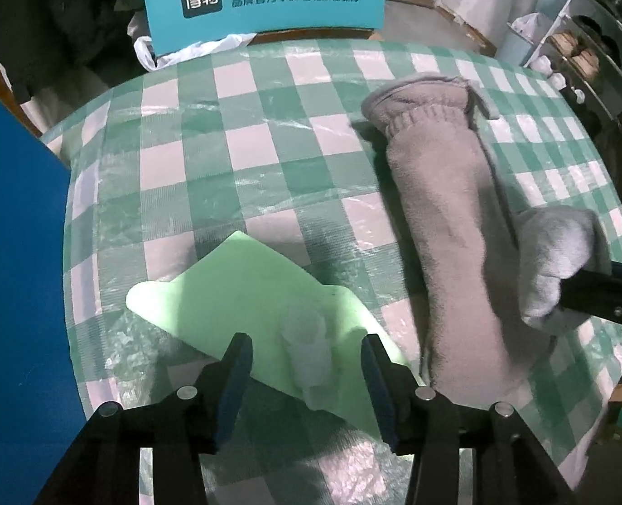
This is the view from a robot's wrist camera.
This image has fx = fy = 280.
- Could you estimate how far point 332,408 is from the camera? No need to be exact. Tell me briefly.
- 0.13 m.
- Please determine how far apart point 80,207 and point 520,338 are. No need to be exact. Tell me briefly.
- Somewhere around 0.29 m.
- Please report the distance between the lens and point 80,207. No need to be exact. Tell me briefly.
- Close to 0.14 m.
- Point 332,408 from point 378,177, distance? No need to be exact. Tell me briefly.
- Around 0.14 m, point to point.
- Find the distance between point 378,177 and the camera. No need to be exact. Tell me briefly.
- Point 378,177 sits about 0.18 m away.
